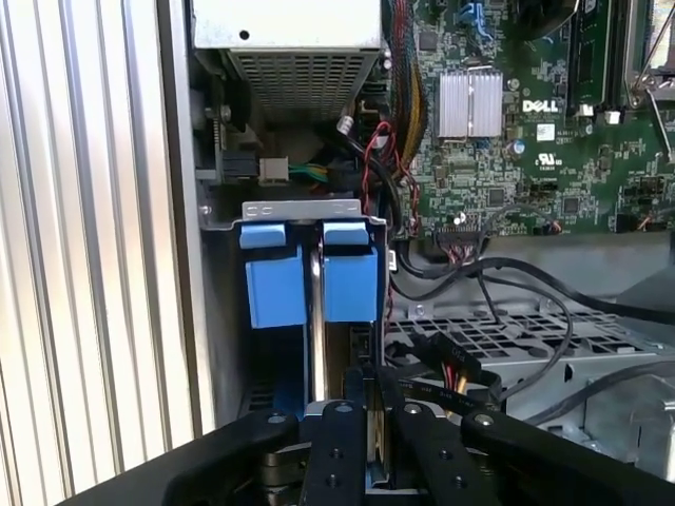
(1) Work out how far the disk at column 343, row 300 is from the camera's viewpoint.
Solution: 16.2 centimetres
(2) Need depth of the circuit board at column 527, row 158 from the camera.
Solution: 29.9 centimetres
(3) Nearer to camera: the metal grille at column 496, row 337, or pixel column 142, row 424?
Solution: the metal grille at column 496, row 337
